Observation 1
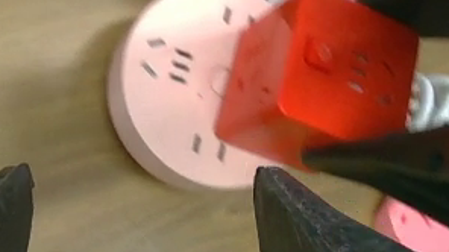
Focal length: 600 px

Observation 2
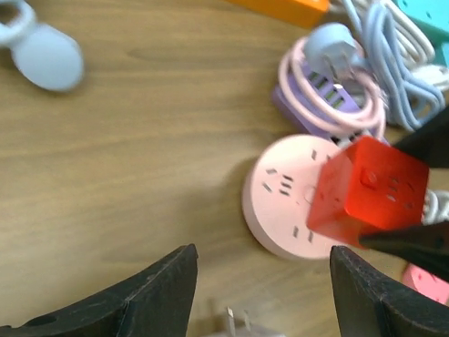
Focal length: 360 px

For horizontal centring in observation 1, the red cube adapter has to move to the left.
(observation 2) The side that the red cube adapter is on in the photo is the right.
